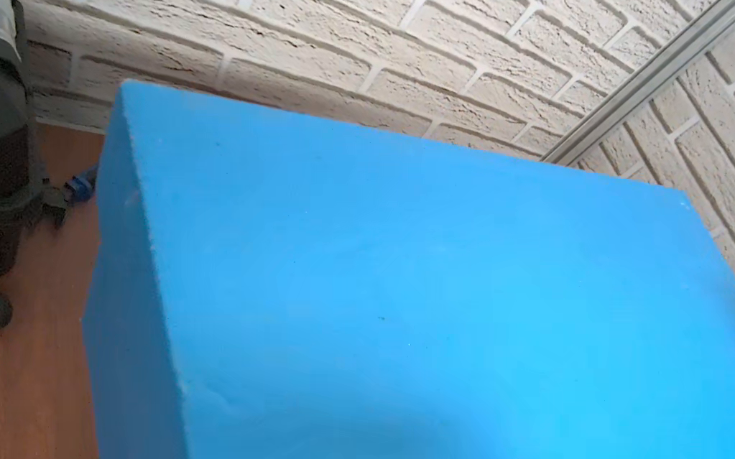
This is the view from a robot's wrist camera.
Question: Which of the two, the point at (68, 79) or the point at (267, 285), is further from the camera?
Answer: point at (68, 79)

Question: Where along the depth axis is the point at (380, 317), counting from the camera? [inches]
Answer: 4.8

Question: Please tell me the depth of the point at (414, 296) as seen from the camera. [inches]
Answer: 5.3

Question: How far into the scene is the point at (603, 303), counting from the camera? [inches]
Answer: 7.2

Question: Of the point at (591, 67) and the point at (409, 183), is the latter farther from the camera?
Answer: No.

